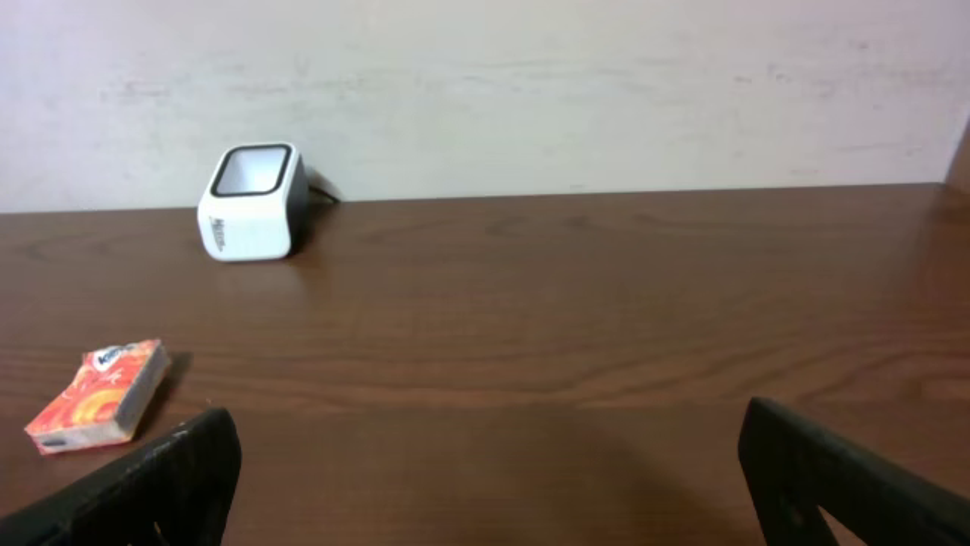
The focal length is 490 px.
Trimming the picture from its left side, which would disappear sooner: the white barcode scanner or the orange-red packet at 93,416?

the orange-red packet

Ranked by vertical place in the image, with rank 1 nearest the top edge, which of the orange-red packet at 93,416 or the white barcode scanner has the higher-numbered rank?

the orange-red packet

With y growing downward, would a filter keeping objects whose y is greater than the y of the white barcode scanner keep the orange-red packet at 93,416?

yes

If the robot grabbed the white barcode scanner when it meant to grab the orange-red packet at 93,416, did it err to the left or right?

right

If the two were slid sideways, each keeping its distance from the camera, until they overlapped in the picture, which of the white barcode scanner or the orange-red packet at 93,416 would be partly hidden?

the white barcode scanner

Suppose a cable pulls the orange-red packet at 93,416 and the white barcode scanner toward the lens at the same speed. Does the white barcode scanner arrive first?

no

